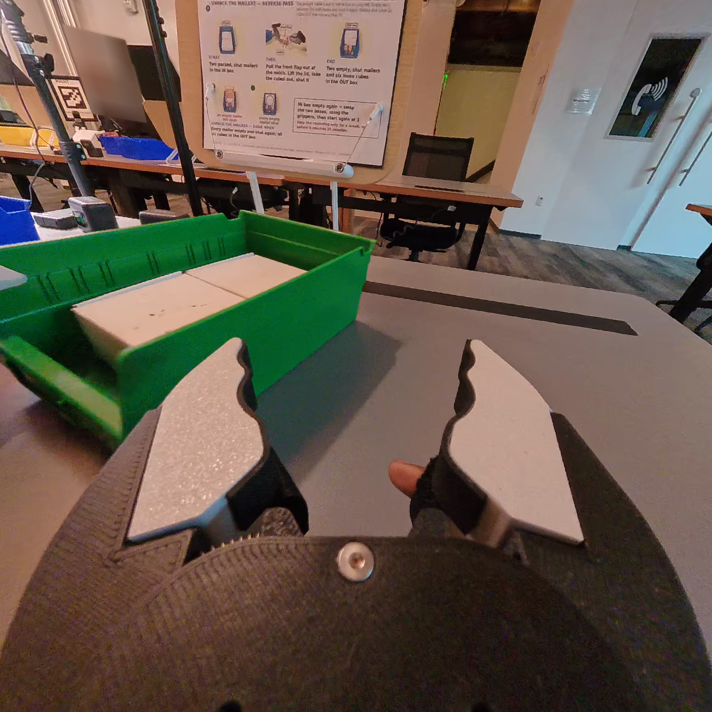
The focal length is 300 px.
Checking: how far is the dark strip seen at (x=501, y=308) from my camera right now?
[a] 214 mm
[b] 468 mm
[b]
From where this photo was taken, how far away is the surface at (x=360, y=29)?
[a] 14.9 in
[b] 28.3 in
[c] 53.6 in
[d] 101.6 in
[a]
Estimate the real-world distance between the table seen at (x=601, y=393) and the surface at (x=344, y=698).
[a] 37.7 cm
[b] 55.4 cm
[a]
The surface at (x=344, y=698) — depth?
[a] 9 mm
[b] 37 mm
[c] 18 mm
[b]
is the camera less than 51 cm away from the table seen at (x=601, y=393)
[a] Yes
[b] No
[a]
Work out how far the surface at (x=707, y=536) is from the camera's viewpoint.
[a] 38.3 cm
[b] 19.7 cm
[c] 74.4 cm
[b]
